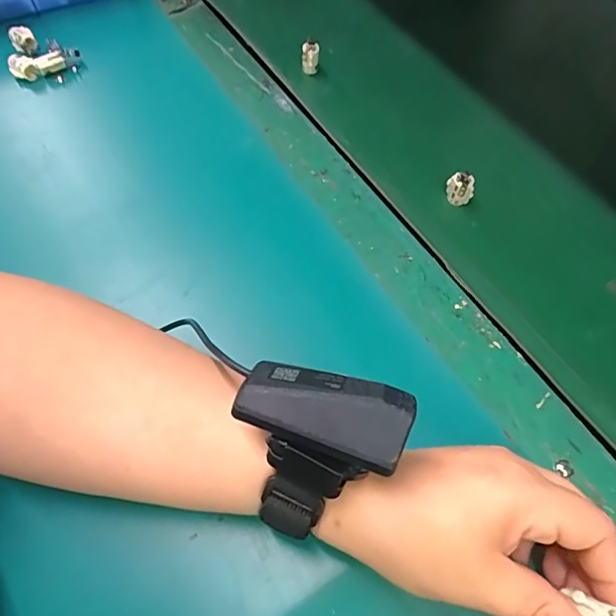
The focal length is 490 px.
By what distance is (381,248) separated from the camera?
347 millimetres

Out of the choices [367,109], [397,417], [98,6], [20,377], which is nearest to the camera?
[397,417]

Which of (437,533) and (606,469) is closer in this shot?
(437,533)

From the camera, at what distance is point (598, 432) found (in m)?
0.29

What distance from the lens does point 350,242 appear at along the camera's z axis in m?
0.35

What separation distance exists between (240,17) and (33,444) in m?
0.49

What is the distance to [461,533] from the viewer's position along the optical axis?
195 mm

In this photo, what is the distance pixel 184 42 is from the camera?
1.469 ft

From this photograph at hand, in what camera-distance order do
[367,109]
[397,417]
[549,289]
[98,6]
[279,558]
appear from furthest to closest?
[98,6] → [367,109] → [549,289] → [279,558] → [397,417]

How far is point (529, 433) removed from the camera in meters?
0.28

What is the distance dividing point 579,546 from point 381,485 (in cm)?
8.1

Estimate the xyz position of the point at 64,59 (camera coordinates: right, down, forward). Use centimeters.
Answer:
(-20.9, -21.4, 42.2)

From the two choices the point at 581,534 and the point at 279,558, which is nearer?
the point at 581,534

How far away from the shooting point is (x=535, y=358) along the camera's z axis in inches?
12.17

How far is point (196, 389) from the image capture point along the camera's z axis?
23.4cm

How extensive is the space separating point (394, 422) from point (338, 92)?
1.136ft

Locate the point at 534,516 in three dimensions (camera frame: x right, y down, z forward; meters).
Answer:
(0.089, 0.082, 0.193)

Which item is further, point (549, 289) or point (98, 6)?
point (98, 6)

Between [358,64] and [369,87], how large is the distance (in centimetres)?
3.5

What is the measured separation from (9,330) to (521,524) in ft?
0.79

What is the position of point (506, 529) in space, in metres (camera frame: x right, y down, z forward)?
(0.078, 0.087, 0.194)

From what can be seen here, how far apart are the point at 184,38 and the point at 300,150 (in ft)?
0.57

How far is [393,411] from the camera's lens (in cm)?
19.3
